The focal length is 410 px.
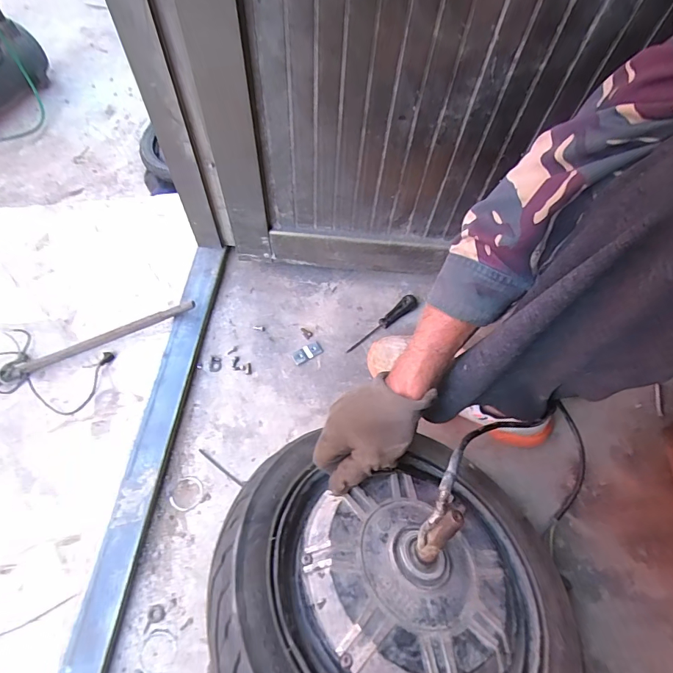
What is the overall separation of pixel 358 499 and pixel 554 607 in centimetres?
22.2

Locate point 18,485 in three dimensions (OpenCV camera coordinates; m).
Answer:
(-0.456, 0.213, 0.591)

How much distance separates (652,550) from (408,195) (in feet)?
1.907

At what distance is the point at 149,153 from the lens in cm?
127.0

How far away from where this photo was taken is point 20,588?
0.526m

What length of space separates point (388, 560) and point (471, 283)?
26.7 cm

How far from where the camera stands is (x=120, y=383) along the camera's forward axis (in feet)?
2.104

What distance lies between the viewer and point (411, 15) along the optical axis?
1.230 ft

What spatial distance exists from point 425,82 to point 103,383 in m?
0.609

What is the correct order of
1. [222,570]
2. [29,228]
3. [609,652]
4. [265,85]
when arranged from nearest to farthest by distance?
[222,570] < [265,85] < [609,652] < [29,228]

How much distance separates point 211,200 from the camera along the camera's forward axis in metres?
0.639

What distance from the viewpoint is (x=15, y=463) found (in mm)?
607

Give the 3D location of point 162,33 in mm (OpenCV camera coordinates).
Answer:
(-180, -312, 425)

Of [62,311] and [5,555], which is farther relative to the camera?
[62,311]

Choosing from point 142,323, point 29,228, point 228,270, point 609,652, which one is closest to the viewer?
point 609,652

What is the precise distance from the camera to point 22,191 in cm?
130.1

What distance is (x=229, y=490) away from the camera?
0.568 meters

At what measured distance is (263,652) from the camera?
1.028 feet

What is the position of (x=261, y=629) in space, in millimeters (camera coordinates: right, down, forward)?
(-59, 230, 325)

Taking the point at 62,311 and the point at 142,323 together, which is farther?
the point at 62,311

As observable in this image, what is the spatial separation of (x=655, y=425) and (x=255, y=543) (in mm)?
621

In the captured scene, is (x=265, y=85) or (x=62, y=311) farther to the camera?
(x=62, y=311)

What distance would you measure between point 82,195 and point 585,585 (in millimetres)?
1562
